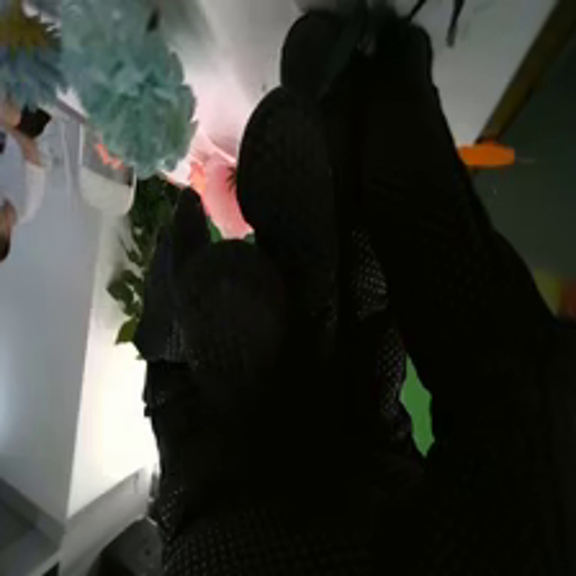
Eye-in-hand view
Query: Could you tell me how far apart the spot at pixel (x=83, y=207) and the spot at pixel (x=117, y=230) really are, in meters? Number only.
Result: 0.28
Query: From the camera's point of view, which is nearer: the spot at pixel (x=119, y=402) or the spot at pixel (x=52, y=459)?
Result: spot at pixel (x=52, y=459)
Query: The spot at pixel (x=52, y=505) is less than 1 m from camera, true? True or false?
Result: False.
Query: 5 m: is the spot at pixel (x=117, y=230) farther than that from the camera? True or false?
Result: False.
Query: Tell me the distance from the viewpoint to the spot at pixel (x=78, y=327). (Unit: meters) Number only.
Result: 2.53
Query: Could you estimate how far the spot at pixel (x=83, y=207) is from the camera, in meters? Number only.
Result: 2.53
